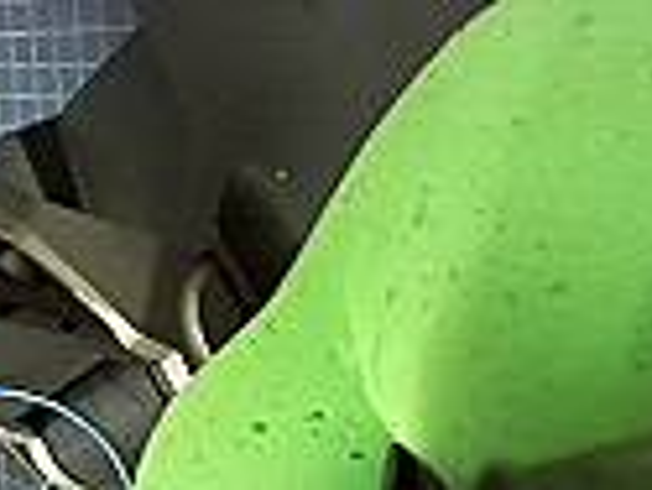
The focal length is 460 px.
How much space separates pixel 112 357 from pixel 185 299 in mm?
51

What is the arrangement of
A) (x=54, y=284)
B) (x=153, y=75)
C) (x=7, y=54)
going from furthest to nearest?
1. (x=7, y=54)
2. (x=153, y=75)
3. (x=54, y=284)

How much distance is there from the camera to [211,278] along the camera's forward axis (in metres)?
0.30

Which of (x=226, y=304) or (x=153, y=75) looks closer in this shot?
(x=226, y=304)

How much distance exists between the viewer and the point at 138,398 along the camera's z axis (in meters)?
0.28

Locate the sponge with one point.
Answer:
[581, 237]

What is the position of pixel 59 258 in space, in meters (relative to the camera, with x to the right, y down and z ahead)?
(-0.141, 0.007, 0.251)

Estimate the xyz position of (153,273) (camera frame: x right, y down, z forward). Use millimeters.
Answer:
(-103, 17, 282)

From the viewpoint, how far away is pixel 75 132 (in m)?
0.48

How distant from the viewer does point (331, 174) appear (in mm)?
317

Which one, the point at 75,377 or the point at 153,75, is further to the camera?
the point at 153,75

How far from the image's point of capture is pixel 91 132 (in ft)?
1.55

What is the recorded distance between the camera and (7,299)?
0.794 feet

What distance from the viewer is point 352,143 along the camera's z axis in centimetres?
30.8

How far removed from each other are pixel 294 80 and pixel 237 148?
0.07 metres

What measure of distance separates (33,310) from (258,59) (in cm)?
21.6

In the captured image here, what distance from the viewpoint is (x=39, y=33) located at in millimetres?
761

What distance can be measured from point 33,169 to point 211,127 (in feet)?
0.73
